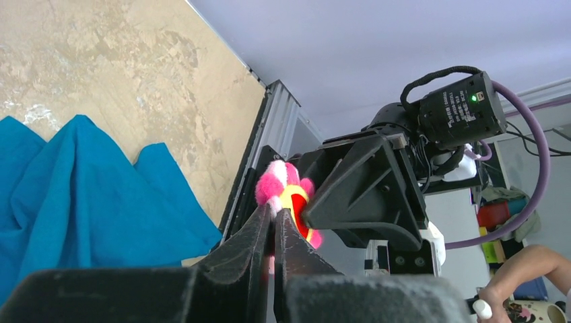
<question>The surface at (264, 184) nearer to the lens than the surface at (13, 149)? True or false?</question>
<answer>true</answer>
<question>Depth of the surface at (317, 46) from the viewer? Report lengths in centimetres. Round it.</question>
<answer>approx. 64 centimetres</answer>
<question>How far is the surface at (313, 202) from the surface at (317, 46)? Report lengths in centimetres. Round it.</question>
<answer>approx. 55 centimetres</answer>
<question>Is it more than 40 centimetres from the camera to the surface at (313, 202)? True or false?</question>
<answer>false</answer>
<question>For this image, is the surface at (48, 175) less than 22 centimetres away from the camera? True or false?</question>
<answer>false</answer>
